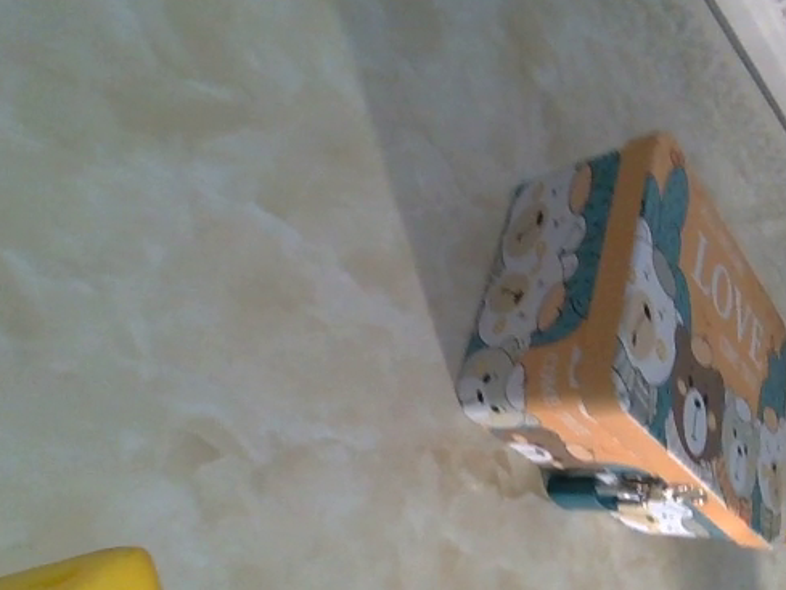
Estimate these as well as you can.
distance camera the box located at (640, 333) 22.2 cm.
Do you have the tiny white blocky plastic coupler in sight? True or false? False.
